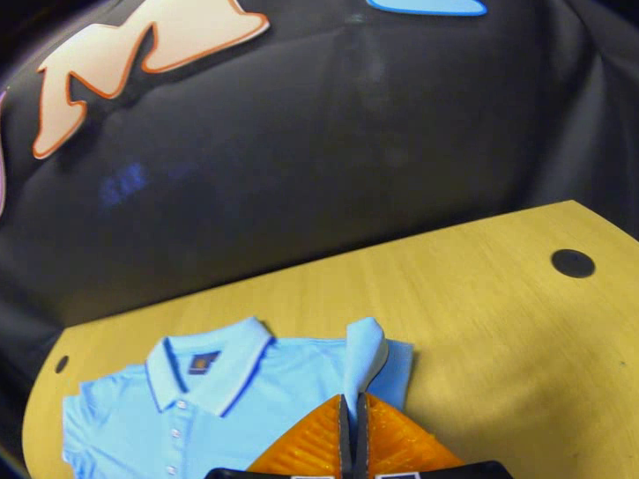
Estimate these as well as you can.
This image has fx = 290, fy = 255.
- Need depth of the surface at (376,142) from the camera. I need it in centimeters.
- 30.7 cm
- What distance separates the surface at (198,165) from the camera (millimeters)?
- 300 mm
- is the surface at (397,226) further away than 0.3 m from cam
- Yes
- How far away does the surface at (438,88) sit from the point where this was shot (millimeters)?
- 274 mm
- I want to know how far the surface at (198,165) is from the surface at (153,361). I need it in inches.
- 10.6 in
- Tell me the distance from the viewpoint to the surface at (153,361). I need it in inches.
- 10.7 in
